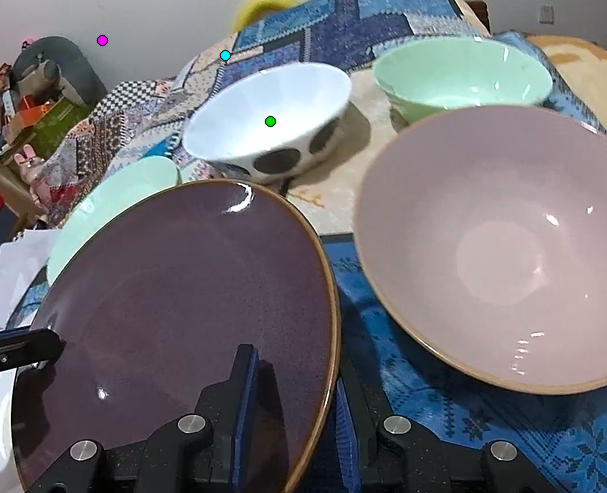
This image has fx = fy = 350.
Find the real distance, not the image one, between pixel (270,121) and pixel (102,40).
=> about 63.9 inches
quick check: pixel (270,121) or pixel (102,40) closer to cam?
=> pixel (270,121)
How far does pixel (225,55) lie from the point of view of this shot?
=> about 28.6 inches
